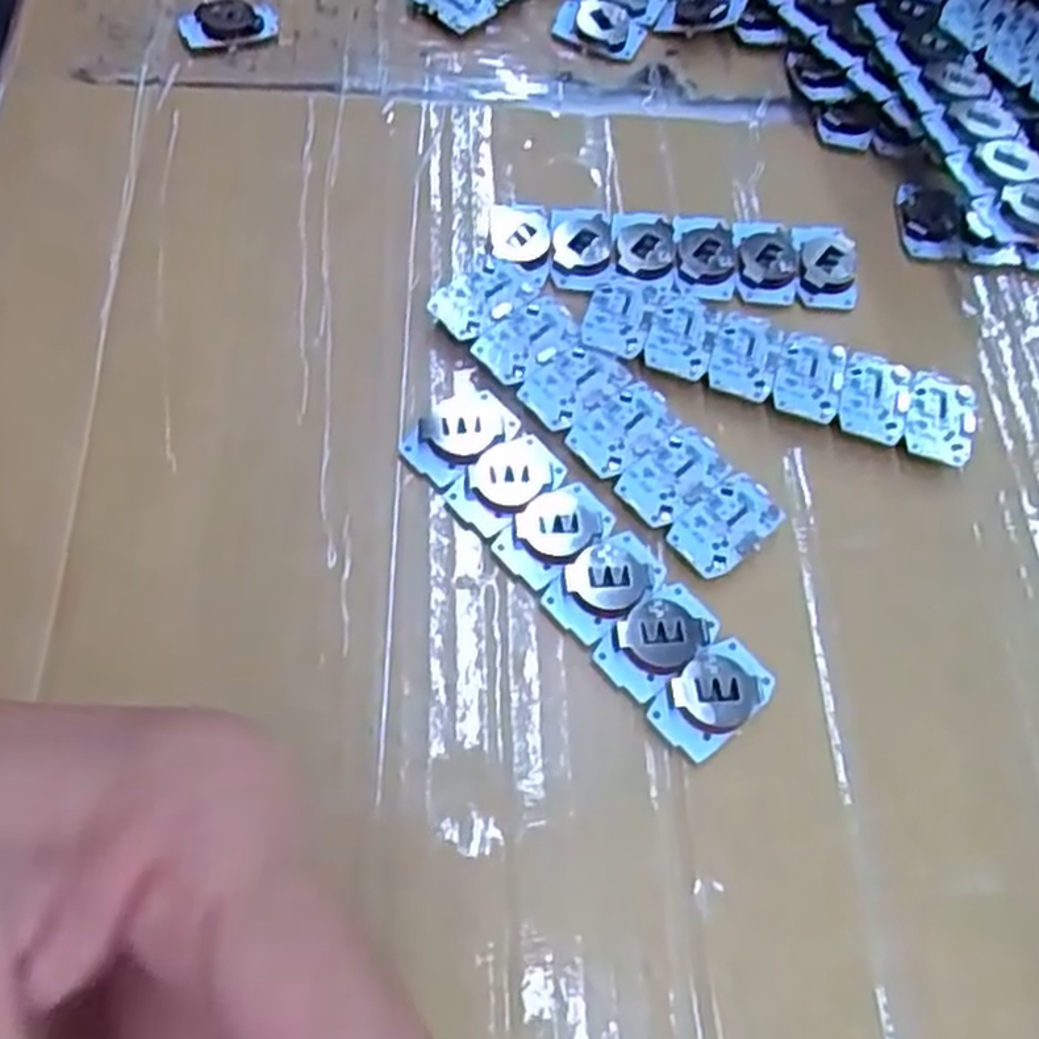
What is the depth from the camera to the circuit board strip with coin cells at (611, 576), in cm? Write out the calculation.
Opposite edges: (433, 410), (739, 730)
Actual span parallel to the image plane ≈ 10.8 cm
Span in the image = √((739 - 433)² + (730 - 410)²) = 443 px
Focal length ≈ 990 px
Depth = focal length · actual span / span in the image = 990 · 10.8 / 443 = 24.1 cm
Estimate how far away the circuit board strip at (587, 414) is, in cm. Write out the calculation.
Opposite edges: (462, 273), (753, 551)
Actual span parallel to the image plane ≈ 10.6 cm
Span in the image = √((753 - 462)² + (551 - 273)²) = 402 px
Depth = focal length · actual span / span in the image = 990 · 10.6 / 402 = 26.1 cm
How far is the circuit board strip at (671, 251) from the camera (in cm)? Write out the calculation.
Opposite edges: (486, 241), (855, 271)
Actual span parallel to the image plane ≈ 10.7 cm
Span in the image = √((855 - 486)² + (271 - 241)²) = 370 px
Depth = focal length · actual span / span in the image = 990 · 10.7 / 370 = 28.6 cm
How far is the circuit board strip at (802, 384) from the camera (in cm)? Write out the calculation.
Opposite edges: (587, 305), (974, 432)
Actual span parallel to the image plane ≈ 11.1 cm
Span in the image = √((974 - 587)² + (432 - 305)²) = 407 px
Depth = focal length · actual span / span in the image = 990 · 11.1 / 407 = 27.0 cm
